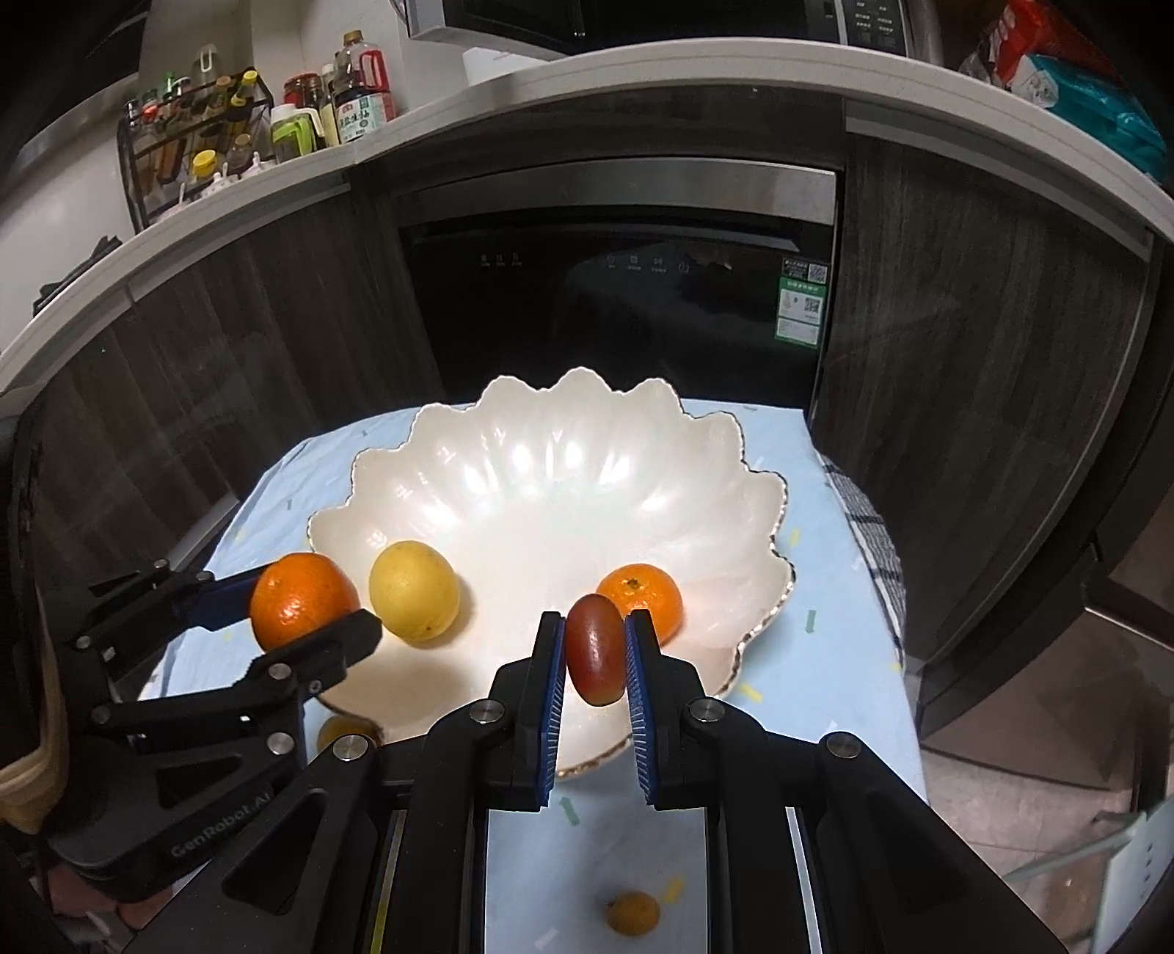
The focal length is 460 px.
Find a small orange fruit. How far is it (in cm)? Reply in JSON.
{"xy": [637, 584], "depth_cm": 22.7}
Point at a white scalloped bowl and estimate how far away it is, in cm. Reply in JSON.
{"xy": [540, 492], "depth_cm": 33.3}
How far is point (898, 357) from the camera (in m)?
0.335
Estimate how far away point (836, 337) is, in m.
0.362
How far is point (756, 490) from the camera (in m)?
0.244
